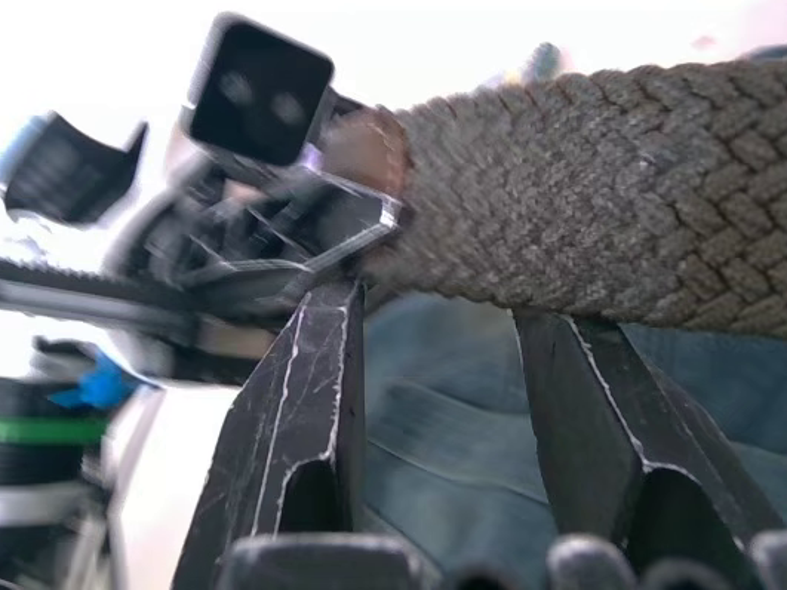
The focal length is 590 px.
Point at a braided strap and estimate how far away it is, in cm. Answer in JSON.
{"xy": [701, 197], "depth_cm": 6.9}
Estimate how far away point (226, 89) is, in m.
0.166
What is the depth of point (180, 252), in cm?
15.3
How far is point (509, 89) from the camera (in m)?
0.083
